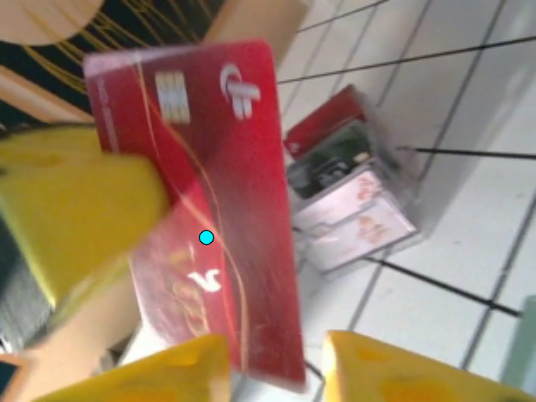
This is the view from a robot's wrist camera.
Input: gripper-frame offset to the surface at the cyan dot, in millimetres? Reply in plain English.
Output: Along the gripper's own axes, the surface at the cyan dot is offset from the fingertips by 16 millimeters left, 10 millimeters up and 27 millimeters forward.
